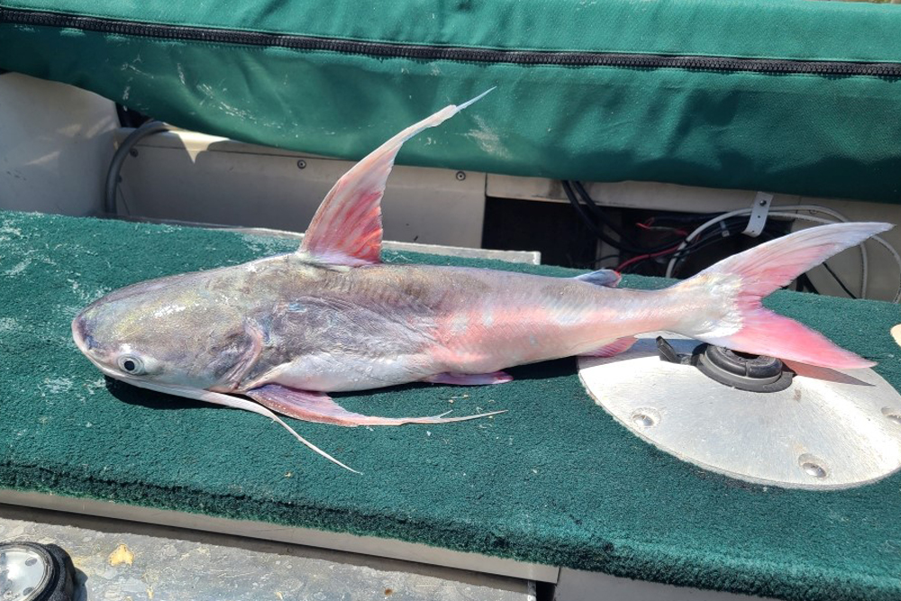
**Question:** What size is the black rubber cap at (x=743, y=369) along its longest edge?
**Answer:** I make the black rubber cap at (x=743, y=369) about 62 mm.

**Question:** Which of these is closer to the viewer: the black cable at (x=600, y=231) or the black rubber cap at (x=743, y=369)?
**Answer:** The black rubber cap is closer.

**Question:** How wide must the gripper open to fit around the red wire at (x=644, y=257)?
**Answer:** Something like 3 mm.

**Question:** Quick one: depth of the red wire at (x=644, y=257)?
**Answer:** It's about 792 mm away.

